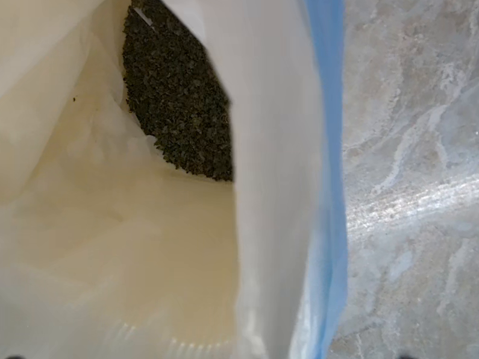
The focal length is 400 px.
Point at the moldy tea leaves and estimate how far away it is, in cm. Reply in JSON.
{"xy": [177, 87], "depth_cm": 37.0}
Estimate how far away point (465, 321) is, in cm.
37.0
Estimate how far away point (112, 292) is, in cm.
25.3
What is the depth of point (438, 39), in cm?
30.5
